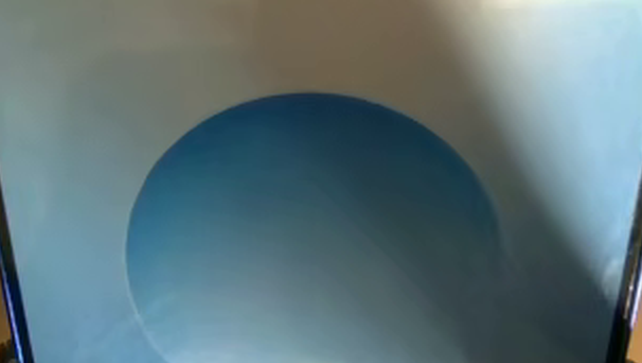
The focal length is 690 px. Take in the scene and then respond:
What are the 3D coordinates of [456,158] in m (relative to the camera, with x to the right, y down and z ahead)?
(0.015, -0.003, 0.076)

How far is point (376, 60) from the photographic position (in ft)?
0.237

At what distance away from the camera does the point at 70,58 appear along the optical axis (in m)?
0.073

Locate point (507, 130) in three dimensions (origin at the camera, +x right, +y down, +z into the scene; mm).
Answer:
(20, -6, 74)

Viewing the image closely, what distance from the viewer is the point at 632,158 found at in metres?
0.075

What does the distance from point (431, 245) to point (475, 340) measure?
1.4 centimetres

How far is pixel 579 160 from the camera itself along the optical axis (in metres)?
0.075

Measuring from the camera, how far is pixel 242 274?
0.083 m

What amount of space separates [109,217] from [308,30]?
0.032 metres

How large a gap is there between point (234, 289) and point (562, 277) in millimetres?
39

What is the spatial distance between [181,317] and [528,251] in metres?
0.042

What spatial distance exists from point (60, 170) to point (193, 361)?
0.095ft

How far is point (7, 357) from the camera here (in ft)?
0.295

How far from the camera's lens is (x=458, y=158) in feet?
0.250

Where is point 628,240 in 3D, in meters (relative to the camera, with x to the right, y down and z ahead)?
(0.035, 0.007, 0.079)

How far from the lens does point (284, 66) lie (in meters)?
0.073

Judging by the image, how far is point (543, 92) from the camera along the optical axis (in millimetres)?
72

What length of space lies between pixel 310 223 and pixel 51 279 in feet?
0.105
